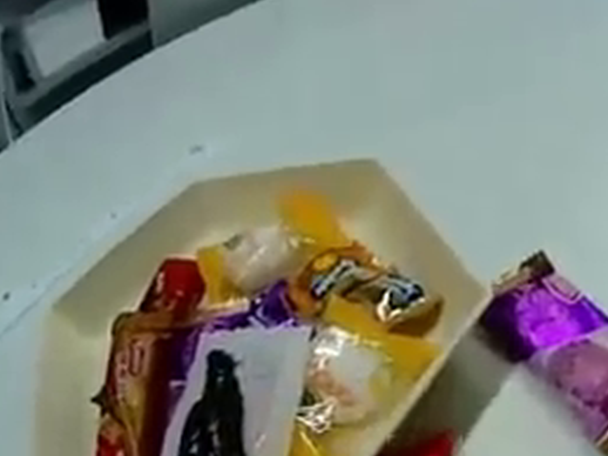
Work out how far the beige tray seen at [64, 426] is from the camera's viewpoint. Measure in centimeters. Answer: Its depth is about 19.5 centimeters.
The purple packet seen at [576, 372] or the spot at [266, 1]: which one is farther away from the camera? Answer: The more distant is the spot at [266, 1].
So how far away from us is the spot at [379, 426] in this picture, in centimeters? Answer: It's about 16.0 centimeters away.
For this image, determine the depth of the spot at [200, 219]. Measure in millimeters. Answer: It's roughly 289 millimeters from the lens.
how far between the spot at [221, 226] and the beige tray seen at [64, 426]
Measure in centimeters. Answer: Just about 14.2 centimeters.
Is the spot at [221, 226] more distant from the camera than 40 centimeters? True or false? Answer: False.
